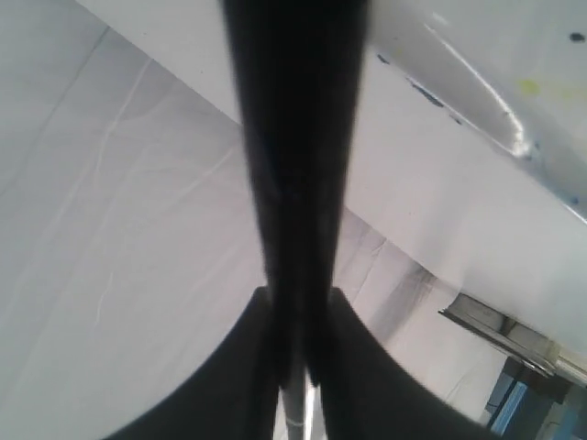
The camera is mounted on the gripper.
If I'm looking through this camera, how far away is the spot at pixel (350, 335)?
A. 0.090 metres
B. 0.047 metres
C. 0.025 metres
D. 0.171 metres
A
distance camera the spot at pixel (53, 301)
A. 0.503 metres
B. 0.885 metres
A
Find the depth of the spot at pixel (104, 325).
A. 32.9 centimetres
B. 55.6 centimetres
B
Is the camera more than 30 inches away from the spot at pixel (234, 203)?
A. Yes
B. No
B
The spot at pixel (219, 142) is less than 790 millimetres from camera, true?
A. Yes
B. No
A
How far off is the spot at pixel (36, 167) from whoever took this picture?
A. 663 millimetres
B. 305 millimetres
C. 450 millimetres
C
